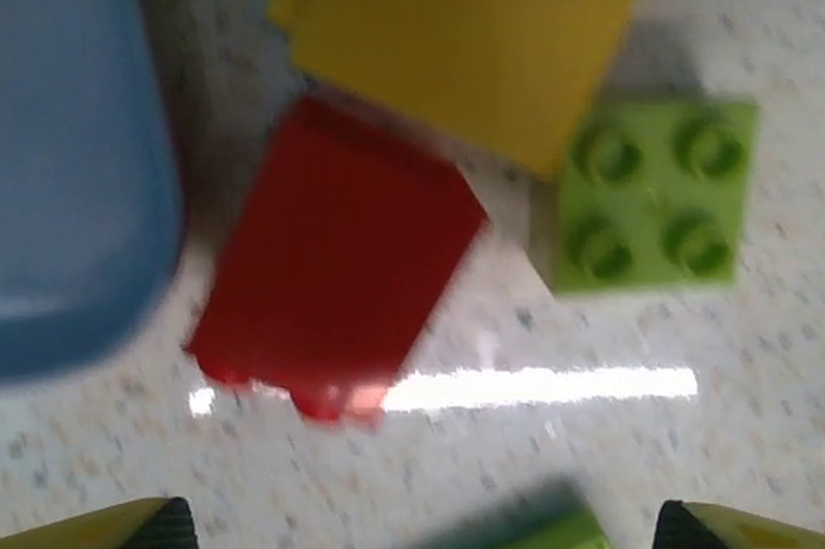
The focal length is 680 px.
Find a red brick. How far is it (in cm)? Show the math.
Location: (334, 263)
Edges: (237, 224), (429, 317)
Span in pixels = sqrt((429 - 237)^2 + (317 - 224)^2) = 213 px
Physical span ≈ 3.0 cm
Depth = focal length * physical span / span in pixels = 680 * 3.0 / 213 = 9.6 cm
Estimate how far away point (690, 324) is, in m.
0.138
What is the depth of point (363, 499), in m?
0.148
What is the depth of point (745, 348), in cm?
14.1
